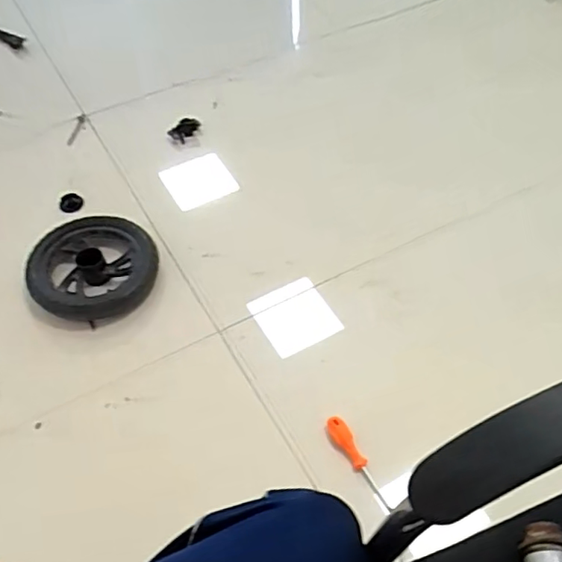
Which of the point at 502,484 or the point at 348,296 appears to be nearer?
the point at 502,484

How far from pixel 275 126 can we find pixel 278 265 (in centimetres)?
64.1

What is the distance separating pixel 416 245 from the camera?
4.221 feet

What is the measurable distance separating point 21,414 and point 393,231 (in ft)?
4.571

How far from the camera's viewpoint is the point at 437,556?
1.562ft

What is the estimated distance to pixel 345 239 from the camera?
203.9 cm

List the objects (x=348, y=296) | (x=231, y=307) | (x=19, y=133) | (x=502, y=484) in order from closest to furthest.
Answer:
(x=502, y=484) < (x=348, y=296) < (x=231, y=307) < (x=19, y=133)

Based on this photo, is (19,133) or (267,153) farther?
(267,153)

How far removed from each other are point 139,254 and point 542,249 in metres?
0.885

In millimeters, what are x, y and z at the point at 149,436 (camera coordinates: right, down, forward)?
(-245, 296, 1065)

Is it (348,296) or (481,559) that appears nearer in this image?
(481,559)

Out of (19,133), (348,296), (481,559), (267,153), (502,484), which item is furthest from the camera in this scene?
(267,153)

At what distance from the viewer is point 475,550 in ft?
1.554

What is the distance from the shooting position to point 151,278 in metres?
1.251

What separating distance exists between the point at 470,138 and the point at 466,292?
1038mm

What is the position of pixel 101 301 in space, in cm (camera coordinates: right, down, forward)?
(-35.8, 5.0, 119.3)

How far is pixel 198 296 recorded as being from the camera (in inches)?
48.25

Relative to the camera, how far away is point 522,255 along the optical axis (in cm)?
125.1

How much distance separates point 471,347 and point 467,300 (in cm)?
10.2

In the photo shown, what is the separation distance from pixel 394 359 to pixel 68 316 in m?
0.668

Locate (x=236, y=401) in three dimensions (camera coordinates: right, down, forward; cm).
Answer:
(-8.3, 23.6, 108.4)

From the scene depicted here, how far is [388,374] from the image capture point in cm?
116.4

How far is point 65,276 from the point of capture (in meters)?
1.286
